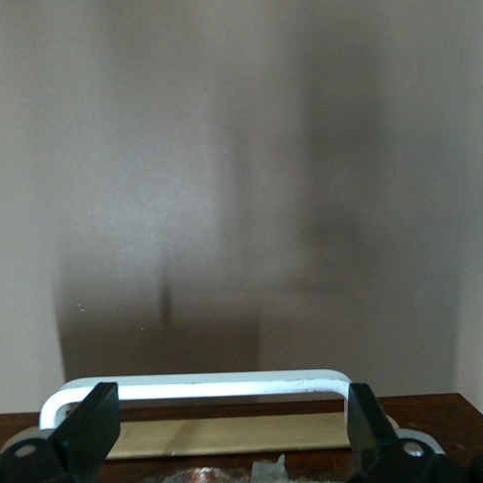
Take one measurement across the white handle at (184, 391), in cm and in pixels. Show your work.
Actual span ≈ 15.7 cm
Edge pixels: (43, 405), (346, 375)
Apparent span = √((346 - 43)² + (405 - 375)²) = 304 px
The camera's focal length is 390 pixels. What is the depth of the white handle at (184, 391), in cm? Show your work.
Depth = focal length · actual span / apparent span = 390 · 15.7 / 304 = 20.1 cm
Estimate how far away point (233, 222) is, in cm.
32.9
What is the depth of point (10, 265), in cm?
32.8
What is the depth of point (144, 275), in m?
0.334
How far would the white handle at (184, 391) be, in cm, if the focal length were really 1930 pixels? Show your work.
Depth = focal length · actual span / apparent span = 1930 · 15.7 / 304 = 99.7 cm
